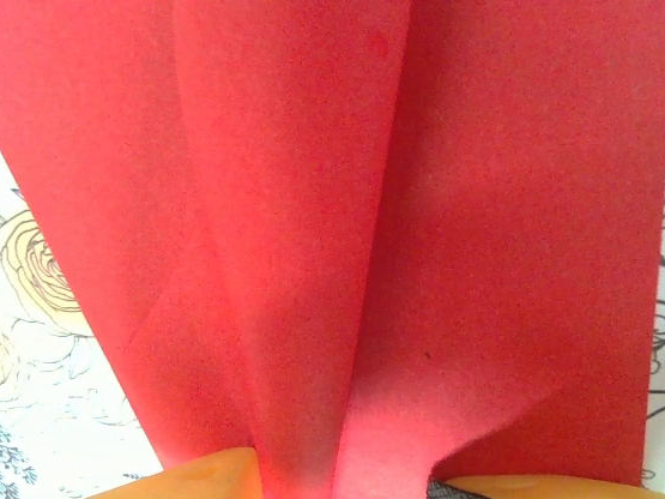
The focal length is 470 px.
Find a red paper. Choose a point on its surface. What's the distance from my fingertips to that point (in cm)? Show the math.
Where the fingertips would meet: at (368, 465), depth ≈ 9.3 cm
Red paper: at (352, 233), depth ≈ 5.8 cm
Forward = object depth - fingertip depth = 5.8 - 9.3 = -3.5 cm
Right of the fingertips ≈ -0.2 cm
Down from the fingertips ≈ -4.2 cm
Distance = √(forward² + right² + down²) = √((-3.5)² + (-0.2)² + (-4.2)²) = 5.5 cm
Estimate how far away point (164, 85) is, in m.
0.055
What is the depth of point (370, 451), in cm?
7.6
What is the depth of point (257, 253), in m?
0.061
